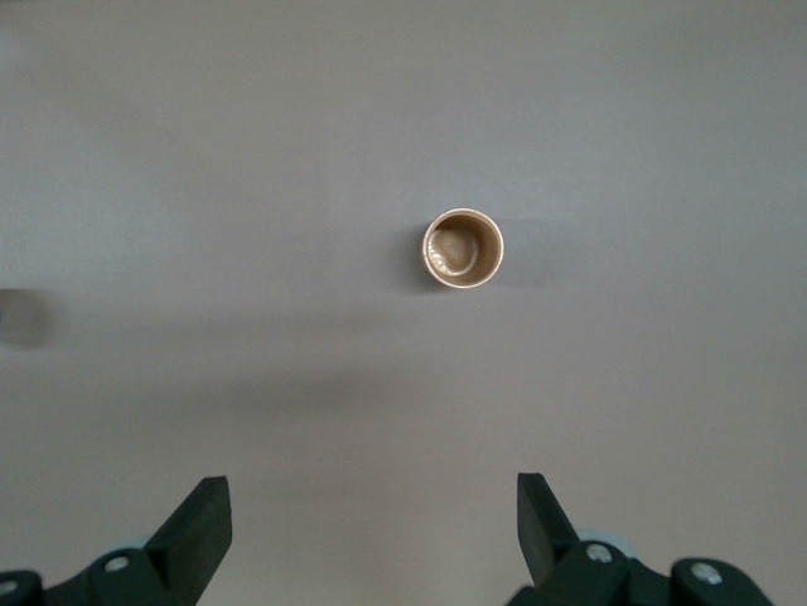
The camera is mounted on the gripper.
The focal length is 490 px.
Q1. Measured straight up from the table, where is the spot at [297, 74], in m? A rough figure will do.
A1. Its height is 0.00 m.

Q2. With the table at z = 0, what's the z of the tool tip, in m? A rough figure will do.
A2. The drop is 0.46 m.

